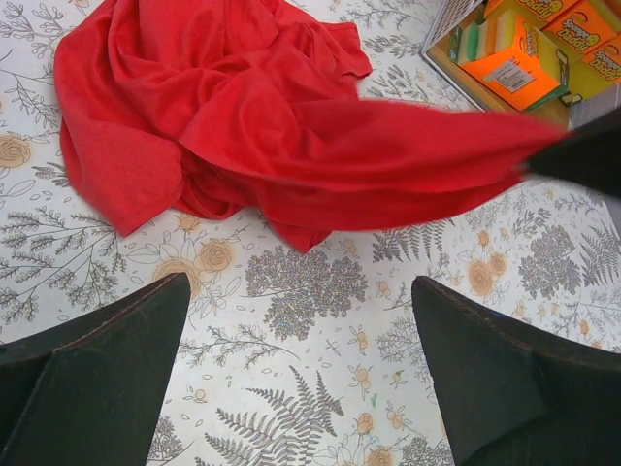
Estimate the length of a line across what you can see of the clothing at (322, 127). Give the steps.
True size ≈ 34.6 cm
Opposite edges: (60, 104), (541, 148)
Apparent size = √((541 - 60)² + (148 - 104)²) = 483 px
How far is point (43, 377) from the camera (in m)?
0.067
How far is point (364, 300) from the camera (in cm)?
39.3
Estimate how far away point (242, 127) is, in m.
0.305
